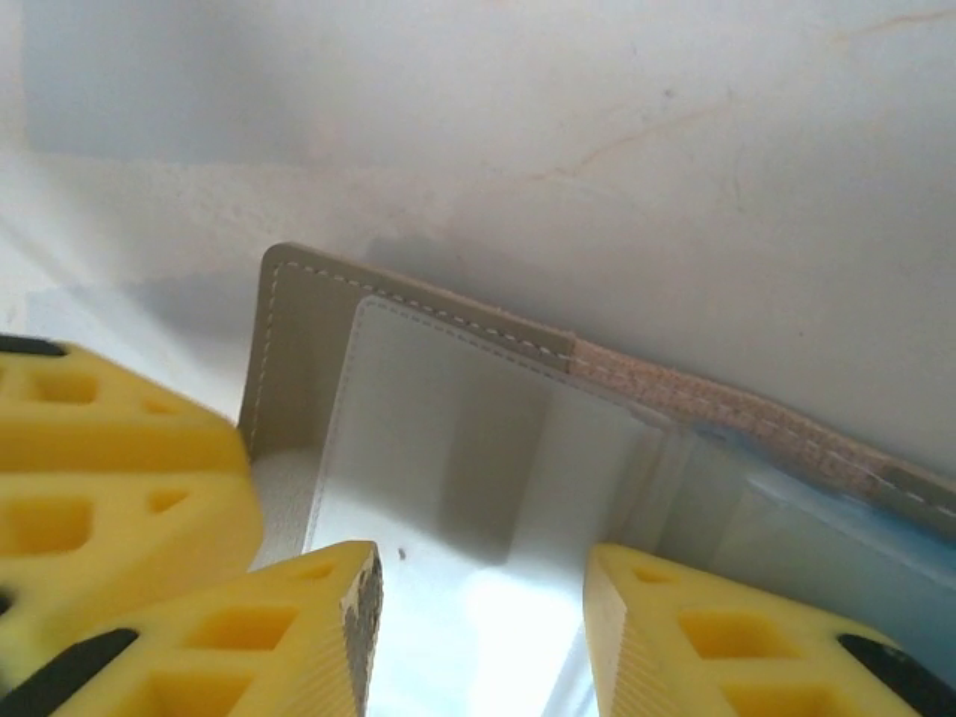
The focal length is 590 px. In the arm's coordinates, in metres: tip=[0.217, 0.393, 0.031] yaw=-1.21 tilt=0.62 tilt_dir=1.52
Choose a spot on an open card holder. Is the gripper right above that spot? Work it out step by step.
Open card holder: pixel (433, 433)
Where the gripper would land: (513, 541)
Gap right in the image: about -0.016 m
Gap up in the image: about 0.018 m
Image right, in the arm's axes = (cos(yaw), sin(yaw)) = (cos(-1.21), sin(-1.21)) = (0.353, -0.936)
Image up, in the arm's axes = (-sin(yaw), cos(yaw)) = (0.936, 0.353)
Move = gap right * image right + gap up * image up = -0.016 * (0.353, -0.936) + 0.018 * (0.936, 0.353) = (0.011, 0.021) m
Goal = tip + move = (0.217, 0.393) + (0.011, 0.021) = (0.228, 0.414) m
Length of the move = sqrt(0.011^2 + 0.021^2) = 0.024 m
Lined up (within 0.02 m)? 0.024 >= 0.02, so no
